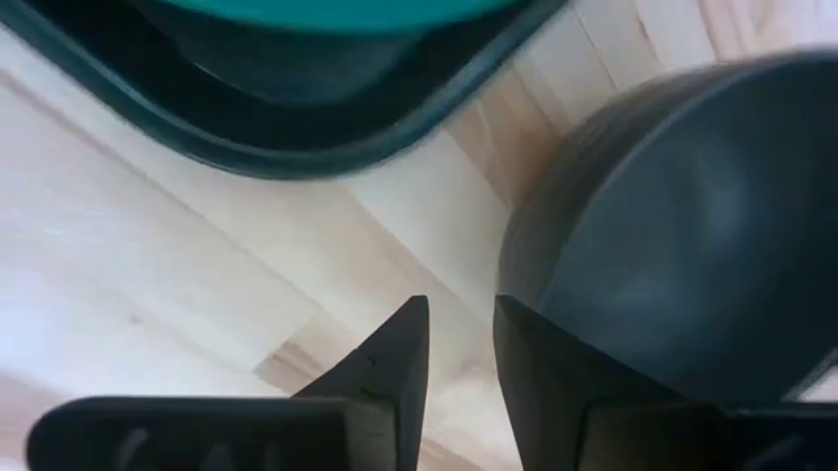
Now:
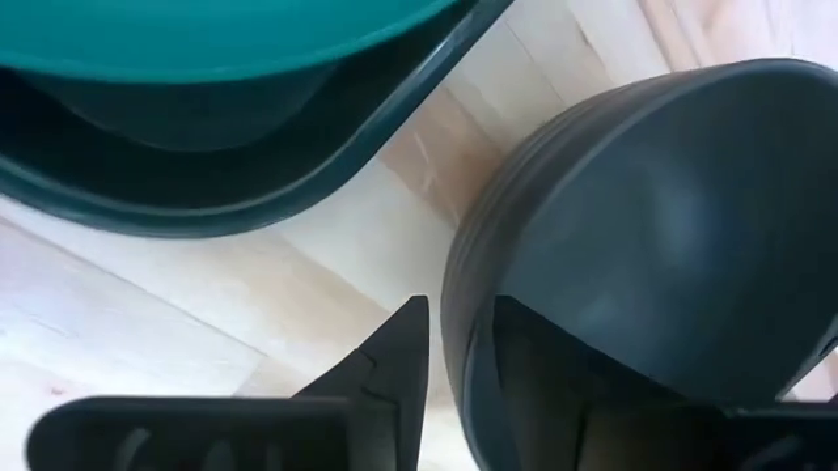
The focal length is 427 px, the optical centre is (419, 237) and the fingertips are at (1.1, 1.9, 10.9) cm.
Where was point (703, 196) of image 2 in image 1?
[748, 188]
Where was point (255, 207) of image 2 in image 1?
[328, 159]
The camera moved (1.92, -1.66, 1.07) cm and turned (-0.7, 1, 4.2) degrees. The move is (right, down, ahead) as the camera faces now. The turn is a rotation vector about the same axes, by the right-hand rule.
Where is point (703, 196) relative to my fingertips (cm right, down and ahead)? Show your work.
Same point in image 1: (748, 188)
Lens distortion: small
Corrected for the turn = (748, 188) rotated by (0.7, -1, -4.2) degrees = (732, 160)
Parallax in y = 160 - 196 = -36 px
Pixels from centre = 160 - 237 = -77 px
Depth = (focal length * move down - pixels from centre * move ahead) / parallax = (427 * (-1.66) - (-77) * 1.07) / (-36) = (-708.82 - (-82.39)) / (-36) = -626.43 / (-36) = 17.4 cm
Right of the camera = (x - centre x) * depth / focal length = (703 - 419) * 17.4 / 427 = 11.6 cm
Down from the camera = (y - centre y) * depth / focal length = (196 - 237) * 17.4 / 427 = -1.7 cm
Offset = (right, down, depth) - fingertips = (11.6, -1.7, 17.4) - (1.1, 1.9, 10.9) = (10.5, -3.6, 6.5) cm
Between the fingers? no
